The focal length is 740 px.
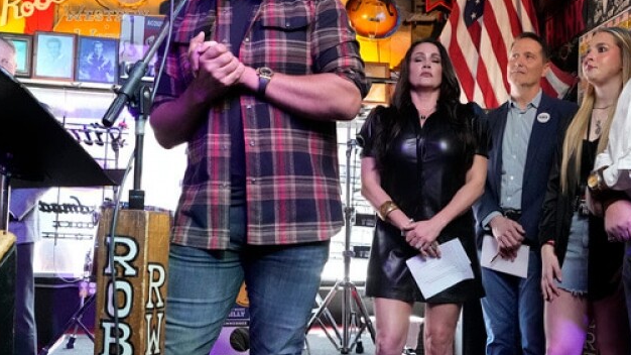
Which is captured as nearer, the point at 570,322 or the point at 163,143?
the point at 163,143

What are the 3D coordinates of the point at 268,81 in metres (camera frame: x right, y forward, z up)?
(-0.12, 1.87, 0.25)

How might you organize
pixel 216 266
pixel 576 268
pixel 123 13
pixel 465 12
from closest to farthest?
pixel 216 266 → pixel 576 268 → pixel 465 12 → pixel 123 13

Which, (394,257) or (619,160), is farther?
(394,257)

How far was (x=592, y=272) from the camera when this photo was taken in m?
2.64

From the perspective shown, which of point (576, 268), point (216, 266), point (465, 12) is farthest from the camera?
point (465, 12)

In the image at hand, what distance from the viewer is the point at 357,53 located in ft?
6.79

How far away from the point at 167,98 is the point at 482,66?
3.50 m

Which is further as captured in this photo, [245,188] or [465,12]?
[465,12]

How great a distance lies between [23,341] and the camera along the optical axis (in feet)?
13.4

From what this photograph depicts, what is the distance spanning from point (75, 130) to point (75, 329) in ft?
7.26

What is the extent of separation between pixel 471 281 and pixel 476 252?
0.14 metres

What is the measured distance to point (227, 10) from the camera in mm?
2072

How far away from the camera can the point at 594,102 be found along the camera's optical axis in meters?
2.95

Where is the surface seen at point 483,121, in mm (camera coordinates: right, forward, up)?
(735, 3187, 246)

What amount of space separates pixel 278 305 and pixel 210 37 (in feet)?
2.53

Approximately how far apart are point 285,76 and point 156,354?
751mm

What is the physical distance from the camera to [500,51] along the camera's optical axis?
508cm

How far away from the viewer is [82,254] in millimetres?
6755

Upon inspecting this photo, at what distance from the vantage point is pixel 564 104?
11.6 feet

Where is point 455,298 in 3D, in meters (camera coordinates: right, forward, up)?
(0.56, 2.92, -0.48)

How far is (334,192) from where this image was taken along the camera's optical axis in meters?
2.09

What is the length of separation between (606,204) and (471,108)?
1.03m
